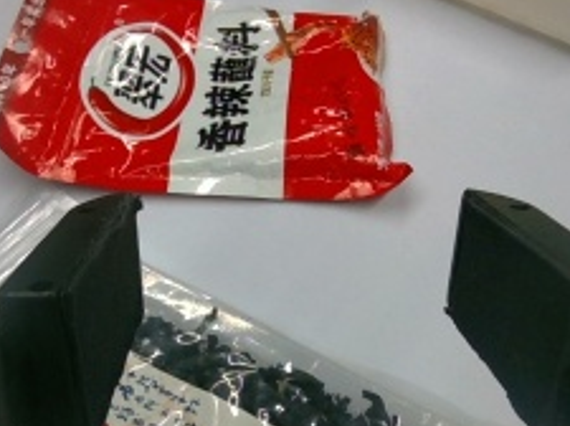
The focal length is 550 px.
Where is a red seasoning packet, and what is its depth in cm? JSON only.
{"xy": [163, 92], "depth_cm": 31.2}
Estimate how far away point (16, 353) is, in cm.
7.6
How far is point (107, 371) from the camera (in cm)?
8.9
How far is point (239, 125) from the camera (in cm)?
29.0
